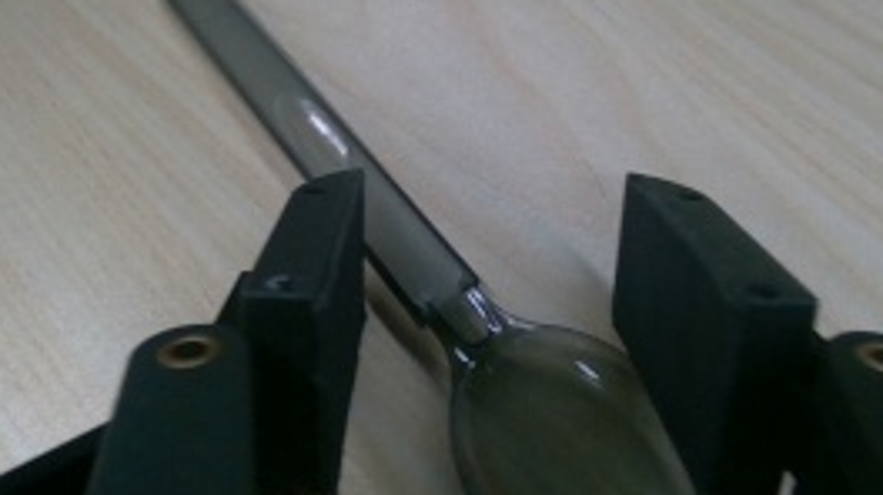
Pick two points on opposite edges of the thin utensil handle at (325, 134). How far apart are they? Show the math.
Actual size ~ 1.0 cm
Edges: (296, 159), (343, 121)
Apparent size = sqrt((343 - 296)**2 + (159 - 121)**2) = 60 px
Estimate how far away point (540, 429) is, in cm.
8.8
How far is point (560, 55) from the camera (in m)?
0.13
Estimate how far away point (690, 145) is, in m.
0.12
